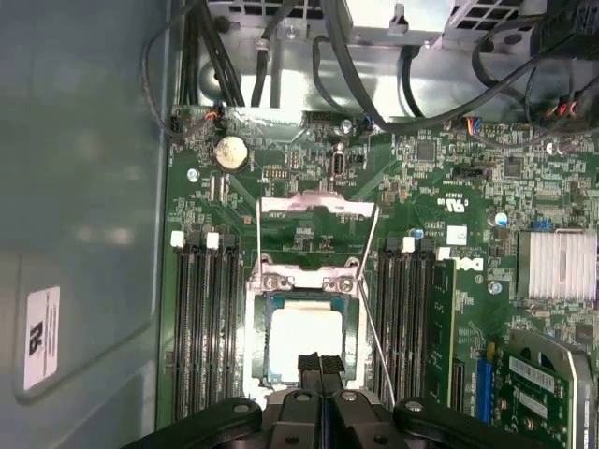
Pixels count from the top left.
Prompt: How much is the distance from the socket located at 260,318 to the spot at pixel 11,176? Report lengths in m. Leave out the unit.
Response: 0.158

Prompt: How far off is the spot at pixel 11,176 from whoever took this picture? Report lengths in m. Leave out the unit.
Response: 0.102

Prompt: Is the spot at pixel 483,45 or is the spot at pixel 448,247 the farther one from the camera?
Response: spot at pixel 483,45

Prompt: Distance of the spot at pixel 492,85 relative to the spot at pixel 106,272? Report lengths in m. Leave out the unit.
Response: 0.242

